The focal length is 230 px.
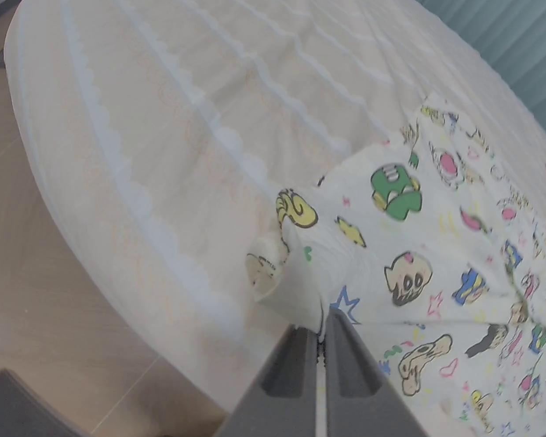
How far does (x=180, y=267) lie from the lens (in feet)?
0.443

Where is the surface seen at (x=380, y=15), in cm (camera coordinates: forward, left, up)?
(37.9, -24.0, 49.3)

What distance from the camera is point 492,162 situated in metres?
0.240

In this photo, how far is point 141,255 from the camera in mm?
135

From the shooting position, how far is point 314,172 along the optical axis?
0.174 metres

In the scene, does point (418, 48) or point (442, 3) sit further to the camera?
point (442, 3)

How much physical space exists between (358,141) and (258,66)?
0.128m

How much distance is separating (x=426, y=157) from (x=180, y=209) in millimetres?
245

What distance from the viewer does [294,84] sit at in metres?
0.208

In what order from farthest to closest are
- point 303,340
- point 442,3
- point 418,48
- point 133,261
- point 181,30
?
1. point 442,3
2. point 418,48
3. point 181,30
4. point 133,261
5. point 303,340

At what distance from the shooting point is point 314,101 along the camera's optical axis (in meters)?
0.205

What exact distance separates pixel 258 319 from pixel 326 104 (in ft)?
0.657

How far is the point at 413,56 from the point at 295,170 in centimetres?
41.8

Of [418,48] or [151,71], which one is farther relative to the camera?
[418,48]

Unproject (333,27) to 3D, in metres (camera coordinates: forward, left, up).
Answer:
(0.279, -0.084, 0.305)

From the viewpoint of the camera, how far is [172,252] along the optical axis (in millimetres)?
136

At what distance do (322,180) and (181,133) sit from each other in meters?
0.112

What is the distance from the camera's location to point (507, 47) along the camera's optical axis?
24.02 inches

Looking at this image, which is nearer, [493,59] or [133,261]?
[133,261]

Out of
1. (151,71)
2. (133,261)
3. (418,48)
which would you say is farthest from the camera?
(418,48)

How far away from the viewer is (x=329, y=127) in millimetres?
196

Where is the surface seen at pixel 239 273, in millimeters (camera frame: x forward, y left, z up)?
(140, 21, -33)

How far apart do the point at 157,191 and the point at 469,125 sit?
1.330 feet
